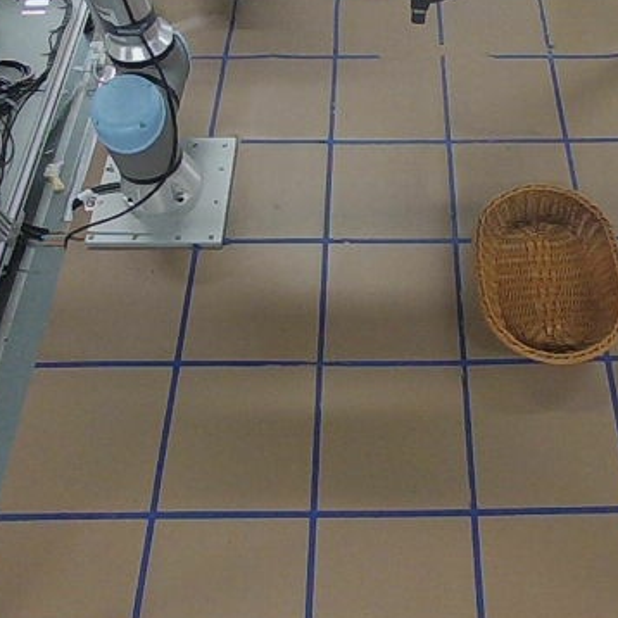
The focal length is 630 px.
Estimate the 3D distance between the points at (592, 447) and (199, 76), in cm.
109.6
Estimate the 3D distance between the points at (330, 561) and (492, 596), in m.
0.234
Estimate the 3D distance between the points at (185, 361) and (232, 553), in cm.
31.7
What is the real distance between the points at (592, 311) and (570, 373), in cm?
11.6
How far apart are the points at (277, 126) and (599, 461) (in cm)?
88.4
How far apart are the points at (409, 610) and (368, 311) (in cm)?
46.7
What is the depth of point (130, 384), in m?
1.050
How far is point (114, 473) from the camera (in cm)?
97.5
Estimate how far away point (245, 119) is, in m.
1.324
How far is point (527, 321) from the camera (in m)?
1.080
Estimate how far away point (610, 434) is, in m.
1.001
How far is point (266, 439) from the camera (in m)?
1.002
